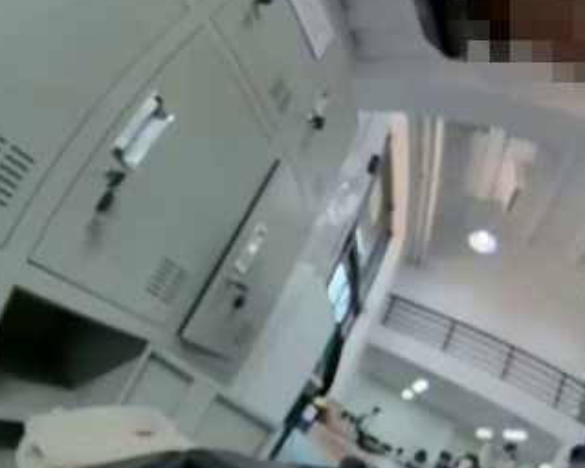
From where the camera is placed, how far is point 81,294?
0.263 meters

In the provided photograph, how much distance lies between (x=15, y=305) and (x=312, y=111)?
85.9 cm

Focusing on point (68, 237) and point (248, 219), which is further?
point (248, 219)

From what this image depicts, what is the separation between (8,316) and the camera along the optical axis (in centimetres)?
39.6

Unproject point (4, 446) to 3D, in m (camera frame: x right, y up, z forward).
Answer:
(-0.535, -0.396, 0.225)

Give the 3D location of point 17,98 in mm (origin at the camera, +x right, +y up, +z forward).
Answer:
(-240, 158, 182)

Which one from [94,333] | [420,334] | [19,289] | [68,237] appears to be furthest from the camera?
[420,334]

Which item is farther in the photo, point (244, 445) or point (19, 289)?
point (244, 445)

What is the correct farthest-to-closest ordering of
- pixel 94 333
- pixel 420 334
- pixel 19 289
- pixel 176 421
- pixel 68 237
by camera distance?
pixel 420 334 > pixel 94 333 > pixel 176 421 > pixel 68 237 > pixel 19 289

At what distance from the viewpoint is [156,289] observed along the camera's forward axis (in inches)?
14.64

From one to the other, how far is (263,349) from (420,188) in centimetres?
535.5

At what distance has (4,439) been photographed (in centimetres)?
24.0

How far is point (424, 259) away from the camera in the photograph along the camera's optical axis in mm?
6811

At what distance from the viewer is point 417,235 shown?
636.3 centimetres

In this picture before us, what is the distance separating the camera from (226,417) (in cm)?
34.7

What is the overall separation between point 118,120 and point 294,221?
47.7 cm

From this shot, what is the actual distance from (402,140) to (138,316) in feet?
15.479

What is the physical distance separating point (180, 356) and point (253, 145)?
41.4 centimetres

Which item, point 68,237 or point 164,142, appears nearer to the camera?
point 68,237

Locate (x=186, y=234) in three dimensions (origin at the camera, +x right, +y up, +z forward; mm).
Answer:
(-159, 5, 411)

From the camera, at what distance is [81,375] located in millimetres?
392

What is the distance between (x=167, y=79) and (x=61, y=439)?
438 mm

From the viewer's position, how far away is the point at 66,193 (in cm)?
24.0
